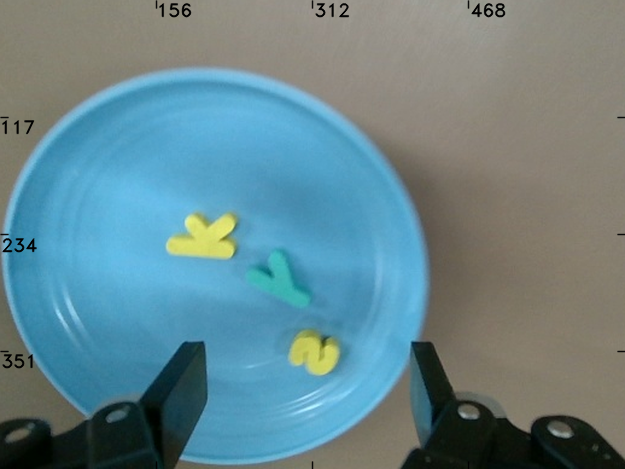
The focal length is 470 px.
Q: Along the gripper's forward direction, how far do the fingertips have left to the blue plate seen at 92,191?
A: 66mm
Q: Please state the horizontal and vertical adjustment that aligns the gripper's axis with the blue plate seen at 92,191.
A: 108mm left, 53mm up
